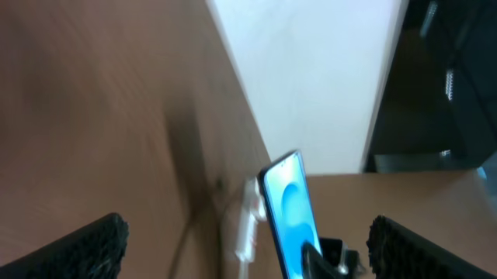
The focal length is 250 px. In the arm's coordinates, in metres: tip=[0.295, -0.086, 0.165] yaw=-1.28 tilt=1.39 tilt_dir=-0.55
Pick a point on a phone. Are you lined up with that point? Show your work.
Phone: pixel (282, 177)
Spot straight below the gripper: left of the image
Offset right in the image ≈ 0.158 m
Offset up in the image ≈ 0.037 m
Image right, in the arm's axes = (cos(yaw), sin(yaw)) = (cos(-1.28), sin(-1.28)) = (0.287, -0.958)
Image up, in the arm's axes = (-sin(yaw), cos(yaw)) = (0.958, 0.287)
Move = offset right × image right + offset up × image up = 0.158 × (0.287, -0.958) + 0.037 × (0.958, 0.287) = (0.081, -0.141) m
Target = tip + move = (0.295, -0.086) + (0.081, -0.141) = (0.376, -0.227) m
Length of the move = √(0.081² + (-0.141)²) = 0.163 m
Lined up (within 0.02 m)? 0.163 ≥ 0.02, so no
